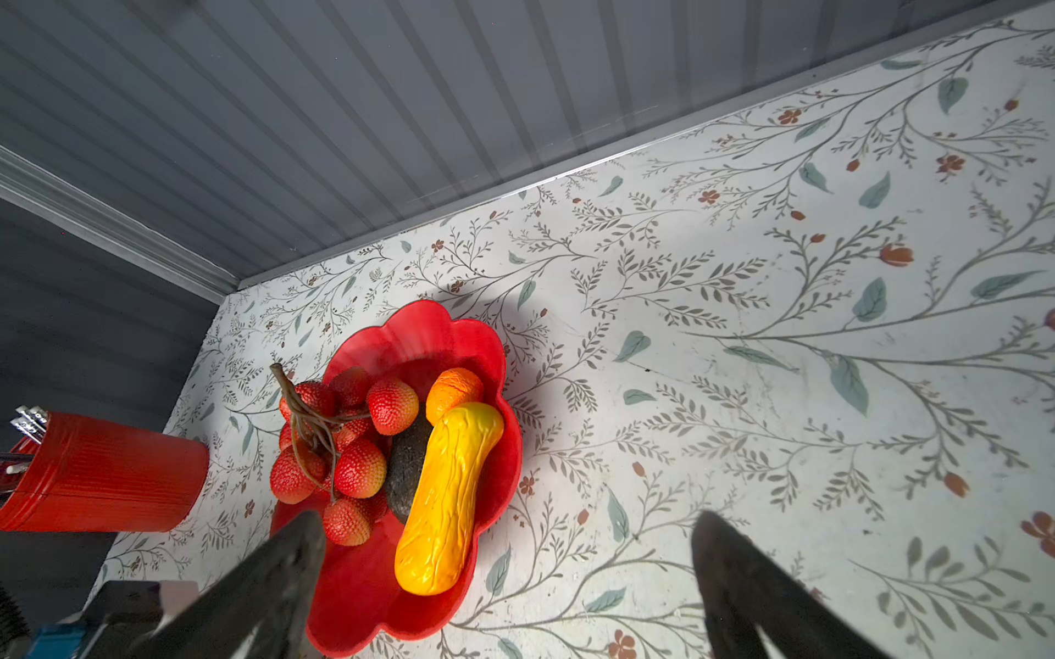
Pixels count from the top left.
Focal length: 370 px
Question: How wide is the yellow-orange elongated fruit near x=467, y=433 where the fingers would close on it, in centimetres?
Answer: Around 4.2cm

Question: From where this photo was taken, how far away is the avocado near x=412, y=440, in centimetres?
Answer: Around 29.6cm

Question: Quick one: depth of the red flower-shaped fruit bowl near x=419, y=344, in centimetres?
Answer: Around 37.0cm

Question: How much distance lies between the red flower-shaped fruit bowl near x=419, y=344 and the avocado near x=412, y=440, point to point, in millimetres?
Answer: Around 101mm

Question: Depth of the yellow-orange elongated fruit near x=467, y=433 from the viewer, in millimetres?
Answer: Around 255mm

